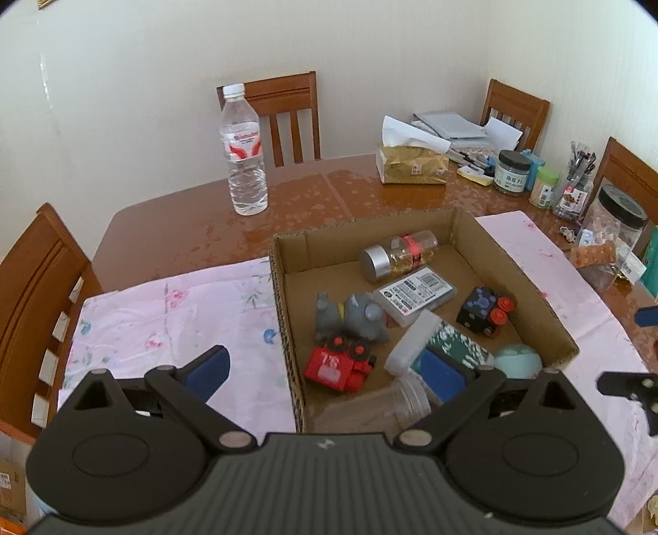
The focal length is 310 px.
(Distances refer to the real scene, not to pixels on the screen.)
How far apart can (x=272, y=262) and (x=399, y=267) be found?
14.2cm

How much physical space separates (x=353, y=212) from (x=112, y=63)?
1110 mm

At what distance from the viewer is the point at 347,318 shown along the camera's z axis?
0.28 meters

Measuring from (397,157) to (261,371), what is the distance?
437mm

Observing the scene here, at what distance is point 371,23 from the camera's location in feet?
2.97

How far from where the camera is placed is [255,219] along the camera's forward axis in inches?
19.29

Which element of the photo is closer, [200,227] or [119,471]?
[119,471]

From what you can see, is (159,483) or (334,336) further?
(334,336)

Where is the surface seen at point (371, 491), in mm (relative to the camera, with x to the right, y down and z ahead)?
(8, 38, 44)

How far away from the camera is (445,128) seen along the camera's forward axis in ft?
3.58

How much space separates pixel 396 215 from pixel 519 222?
0.28 m

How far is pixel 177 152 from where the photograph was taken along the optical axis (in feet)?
3.50

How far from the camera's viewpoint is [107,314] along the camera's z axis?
345mm

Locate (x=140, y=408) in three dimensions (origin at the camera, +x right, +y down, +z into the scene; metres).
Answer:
(-0.063, 0.044, 0.083)

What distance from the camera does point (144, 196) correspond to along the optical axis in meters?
1.13

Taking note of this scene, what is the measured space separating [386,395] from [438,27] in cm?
146.9

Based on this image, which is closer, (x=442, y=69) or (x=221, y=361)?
(x=221, y=361)

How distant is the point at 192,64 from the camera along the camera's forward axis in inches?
33.54

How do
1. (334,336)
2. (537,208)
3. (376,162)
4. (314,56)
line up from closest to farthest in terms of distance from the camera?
1. (334,336)
2. (537,208)
3. (376,162)
4. (314,56)

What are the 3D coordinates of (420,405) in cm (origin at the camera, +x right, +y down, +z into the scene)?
(6.8, 9.2, 20.0)

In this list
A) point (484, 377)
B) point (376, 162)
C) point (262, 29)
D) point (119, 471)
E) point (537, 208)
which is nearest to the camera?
point (119, 471)

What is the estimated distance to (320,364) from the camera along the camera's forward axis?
24.7 centimetres

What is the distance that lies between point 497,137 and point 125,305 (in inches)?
57.80
